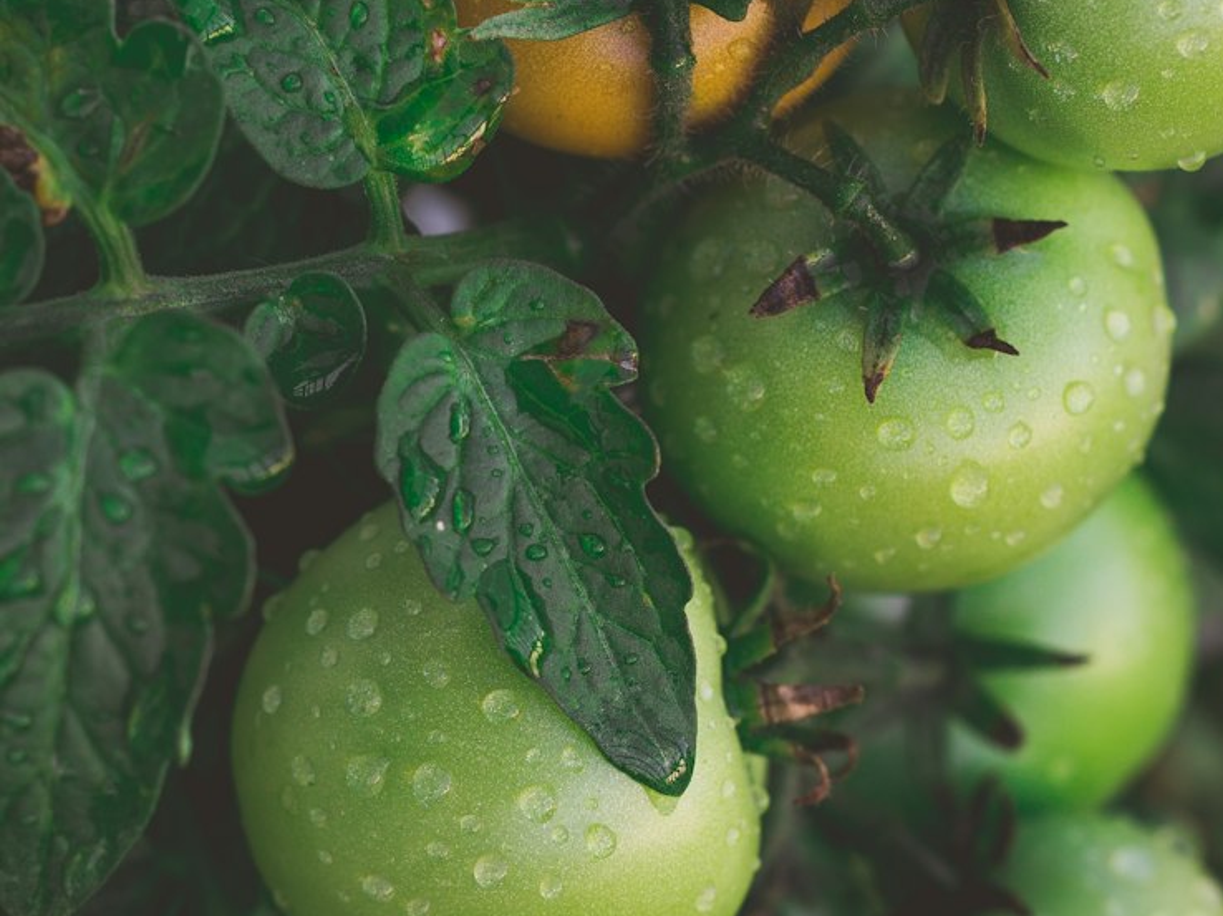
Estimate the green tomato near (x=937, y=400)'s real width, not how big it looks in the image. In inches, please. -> 1.8 inches
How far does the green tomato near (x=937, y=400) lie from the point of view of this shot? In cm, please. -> 25.7 centimetres
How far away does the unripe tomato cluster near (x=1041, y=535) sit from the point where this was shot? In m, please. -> 0.269 metres
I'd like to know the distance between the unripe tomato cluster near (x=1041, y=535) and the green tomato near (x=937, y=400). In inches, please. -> 0.8 inches
